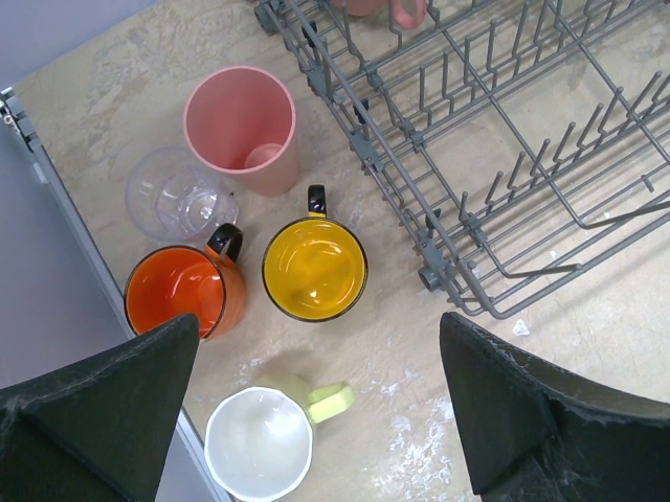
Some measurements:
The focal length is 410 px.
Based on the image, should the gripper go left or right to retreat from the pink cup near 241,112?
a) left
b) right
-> b
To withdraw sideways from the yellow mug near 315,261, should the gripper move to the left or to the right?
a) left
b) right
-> b
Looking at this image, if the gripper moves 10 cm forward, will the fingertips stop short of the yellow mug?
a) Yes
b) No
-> a
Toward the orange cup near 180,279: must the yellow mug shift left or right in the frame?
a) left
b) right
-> a
